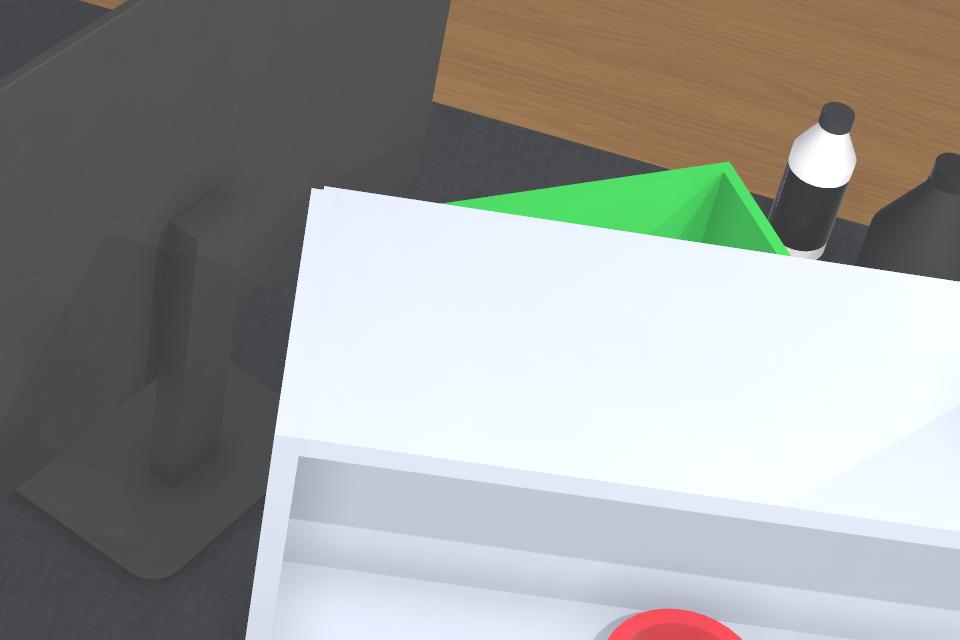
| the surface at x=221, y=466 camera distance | 1.80 metres |
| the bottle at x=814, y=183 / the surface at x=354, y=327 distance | 1.02 metres |
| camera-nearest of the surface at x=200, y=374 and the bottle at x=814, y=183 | The surface at x=200, y=374 |
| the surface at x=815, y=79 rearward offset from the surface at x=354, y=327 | 2.48 metres |
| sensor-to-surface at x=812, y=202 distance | 2.05 metres |
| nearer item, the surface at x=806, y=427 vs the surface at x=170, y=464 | The surface at x=806, y=427 |
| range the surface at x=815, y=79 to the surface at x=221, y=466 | 1.98 metres |
